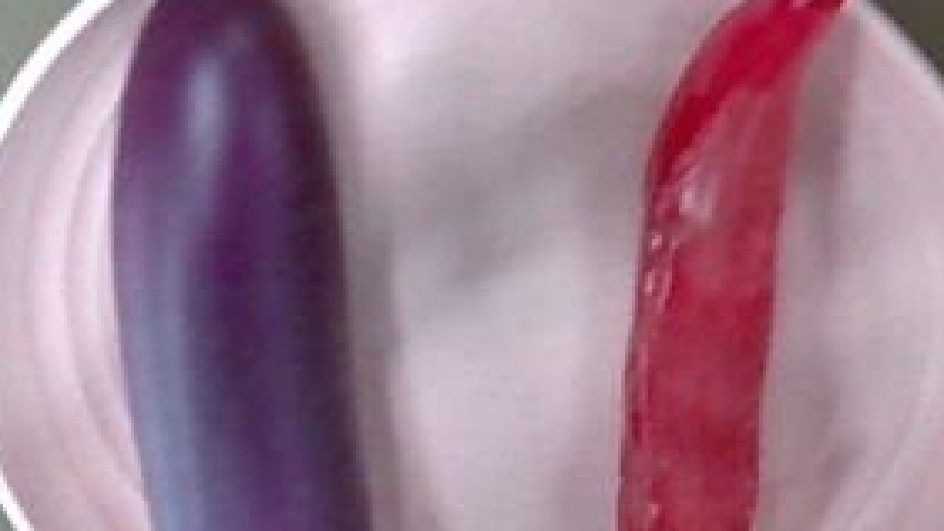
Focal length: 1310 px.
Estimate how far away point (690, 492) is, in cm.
24.5
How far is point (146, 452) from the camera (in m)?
0.22
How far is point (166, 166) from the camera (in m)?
0.20
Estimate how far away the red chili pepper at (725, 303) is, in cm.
23.7
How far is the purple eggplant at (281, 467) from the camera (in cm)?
21.8
